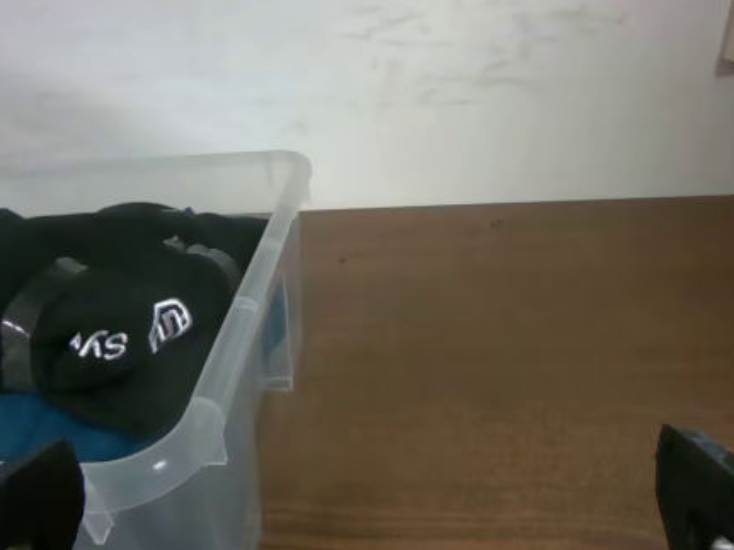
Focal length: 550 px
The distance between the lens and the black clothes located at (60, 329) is 23.3 cm.
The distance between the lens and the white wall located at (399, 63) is 54.0 cm.
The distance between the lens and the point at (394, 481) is 30.1 cm.
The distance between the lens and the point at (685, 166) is 57.8 cm.
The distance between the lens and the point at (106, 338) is 23.3 cm.
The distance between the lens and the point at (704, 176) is 58.3 cm.
